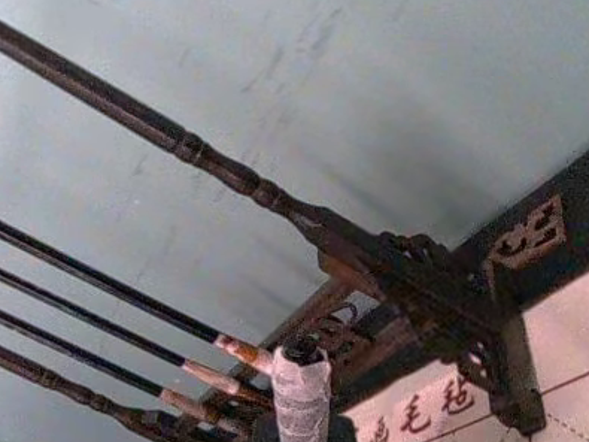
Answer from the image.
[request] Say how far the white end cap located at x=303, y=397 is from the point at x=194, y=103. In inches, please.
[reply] around 10.5 in
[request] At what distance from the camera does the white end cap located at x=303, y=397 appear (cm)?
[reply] around 14.4 cm
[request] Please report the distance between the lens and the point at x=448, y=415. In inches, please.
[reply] around 13.0 in
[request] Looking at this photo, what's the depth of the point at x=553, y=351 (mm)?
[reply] around 288 mm
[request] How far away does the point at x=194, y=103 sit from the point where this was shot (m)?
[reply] around 0.375 m
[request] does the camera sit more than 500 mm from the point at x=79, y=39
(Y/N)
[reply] N
